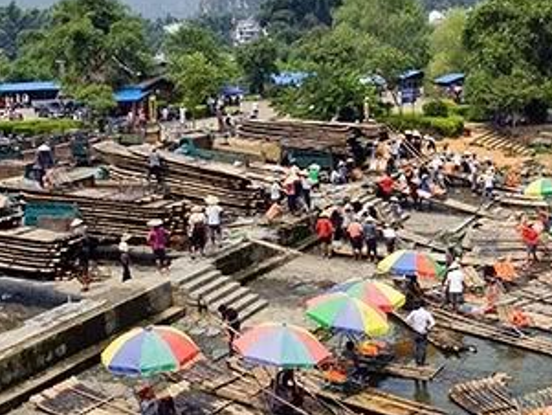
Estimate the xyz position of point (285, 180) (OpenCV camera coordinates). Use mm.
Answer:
(296, -834, 29596)

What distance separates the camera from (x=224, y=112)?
183ft

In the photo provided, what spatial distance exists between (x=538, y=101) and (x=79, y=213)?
3452 cm

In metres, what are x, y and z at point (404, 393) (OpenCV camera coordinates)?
(2.25, 3.25, 16.55)

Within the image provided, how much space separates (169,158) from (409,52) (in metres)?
46.6

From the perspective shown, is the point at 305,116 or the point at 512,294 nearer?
the point at 512,294

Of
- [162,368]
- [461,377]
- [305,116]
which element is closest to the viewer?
[162,368]

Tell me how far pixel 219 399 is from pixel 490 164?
24.7 meters

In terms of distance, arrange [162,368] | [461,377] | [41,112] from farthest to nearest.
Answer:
[41,112]
[461,377]
[162,368]

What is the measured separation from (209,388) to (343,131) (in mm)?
22694

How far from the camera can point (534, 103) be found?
52483 millimetres

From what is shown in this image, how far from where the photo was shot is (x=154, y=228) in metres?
21.9

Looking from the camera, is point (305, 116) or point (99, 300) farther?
point (305, 116)

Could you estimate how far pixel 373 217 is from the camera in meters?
27.8

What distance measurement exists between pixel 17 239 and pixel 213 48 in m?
58.2

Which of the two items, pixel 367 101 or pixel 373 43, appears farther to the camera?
pixel 373 43

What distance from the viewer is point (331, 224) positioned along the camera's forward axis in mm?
26162

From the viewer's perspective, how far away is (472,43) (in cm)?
5487

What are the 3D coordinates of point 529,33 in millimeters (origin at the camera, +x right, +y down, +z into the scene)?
(14025, -9611, 51457)

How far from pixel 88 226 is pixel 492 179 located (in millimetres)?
17036

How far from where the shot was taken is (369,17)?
75.2 m

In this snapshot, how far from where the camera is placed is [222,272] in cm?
2233

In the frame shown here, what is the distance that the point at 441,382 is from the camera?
17020 millimetres
